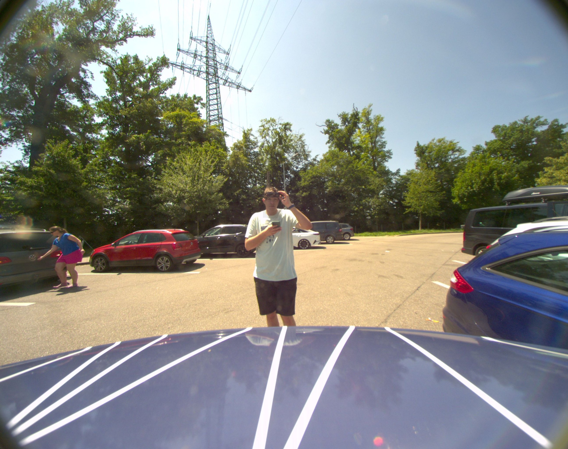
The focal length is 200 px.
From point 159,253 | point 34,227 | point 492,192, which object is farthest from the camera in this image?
point 492,192

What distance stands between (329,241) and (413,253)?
18.4ft

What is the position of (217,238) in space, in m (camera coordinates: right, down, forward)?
(-3.27, 0.57, 9.57)

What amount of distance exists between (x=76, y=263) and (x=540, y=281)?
8.43 meters

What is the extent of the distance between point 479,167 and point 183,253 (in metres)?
33.3

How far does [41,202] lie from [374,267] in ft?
57.6

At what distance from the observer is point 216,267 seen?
804 cm

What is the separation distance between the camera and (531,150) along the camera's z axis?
4457cm

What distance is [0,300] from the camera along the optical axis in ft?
16.3

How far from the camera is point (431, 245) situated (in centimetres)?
1298

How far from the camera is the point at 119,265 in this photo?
6939 millimetres

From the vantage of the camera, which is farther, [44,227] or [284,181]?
[284,181]

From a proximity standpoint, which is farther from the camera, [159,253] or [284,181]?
[284,181]

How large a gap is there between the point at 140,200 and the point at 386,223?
37.8 m

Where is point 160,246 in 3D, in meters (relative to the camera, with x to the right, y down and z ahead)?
(-4.28, 0.67, 6.87)

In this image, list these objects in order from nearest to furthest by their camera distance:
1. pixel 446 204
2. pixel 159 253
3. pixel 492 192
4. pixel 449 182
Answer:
pixel 159 253 → pixel 492 192 → pixel 446 204 → pixel 449 182

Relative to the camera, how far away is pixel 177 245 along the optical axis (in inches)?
274

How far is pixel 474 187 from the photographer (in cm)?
2451

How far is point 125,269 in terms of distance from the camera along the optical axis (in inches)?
273

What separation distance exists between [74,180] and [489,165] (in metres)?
41.0

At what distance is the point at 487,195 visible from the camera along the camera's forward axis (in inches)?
948

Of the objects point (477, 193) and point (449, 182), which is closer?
point (477, 193)

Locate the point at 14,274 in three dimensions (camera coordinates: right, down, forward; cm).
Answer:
(-664, 117, 489)
